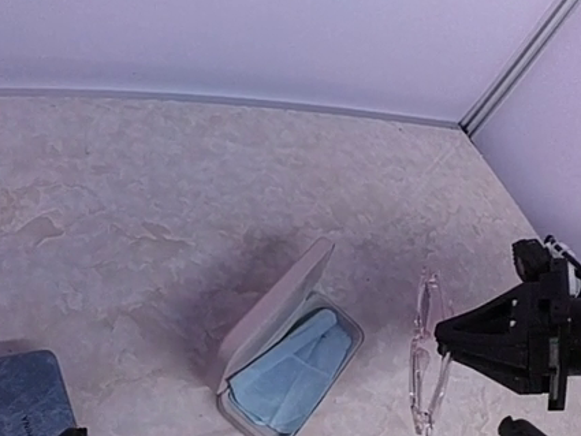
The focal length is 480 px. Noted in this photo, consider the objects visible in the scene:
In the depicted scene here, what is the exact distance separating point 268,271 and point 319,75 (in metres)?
0.360

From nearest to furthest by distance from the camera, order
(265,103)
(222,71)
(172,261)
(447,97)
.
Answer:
(172,261)
(222,71)
(265,103)
(447,97)

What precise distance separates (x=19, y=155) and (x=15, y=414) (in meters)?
0.276

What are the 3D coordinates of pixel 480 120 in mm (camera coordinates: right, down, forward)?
(403, -206, 960)

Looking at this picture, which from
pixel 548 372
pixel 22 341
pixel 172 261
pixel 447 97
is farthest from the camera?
pixel 447 97

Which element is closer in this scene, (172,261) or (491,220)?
(172,261)

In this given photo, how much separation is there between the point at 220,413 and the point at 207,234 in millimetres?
185

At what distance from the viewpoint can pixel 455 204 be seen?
28.56 inches

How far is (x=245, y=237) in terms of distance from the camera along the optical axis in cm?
49.9

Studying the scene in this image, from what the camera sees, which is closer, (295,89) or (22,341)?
(22,341)

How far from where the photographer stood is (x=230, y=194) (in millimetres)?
528

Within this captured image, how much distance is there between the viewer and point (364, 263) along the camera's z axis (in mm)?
551

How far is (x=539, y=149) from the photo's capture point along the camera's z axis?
0.858m

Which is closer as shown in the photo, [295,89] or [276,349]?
[276,349]

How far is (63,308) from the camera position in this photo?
363 millimetres

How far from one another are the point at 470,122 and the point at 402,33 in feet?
1.140

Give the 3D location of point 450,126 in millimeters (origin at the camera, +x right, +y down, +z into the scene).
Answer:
(329, -188, 948)

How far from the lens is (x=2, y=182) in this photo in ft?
1.336

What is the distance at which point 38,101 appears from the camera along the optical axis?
0.490 meters

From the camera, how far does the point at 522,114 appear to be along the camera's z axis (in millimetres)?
885

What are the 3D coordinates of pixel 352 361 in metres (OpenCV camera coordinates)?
(0.060, 0.140, 0.455)

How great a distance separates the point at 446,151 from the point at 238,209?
0.471m

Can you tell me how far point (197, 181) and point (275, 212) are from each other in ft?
0.306
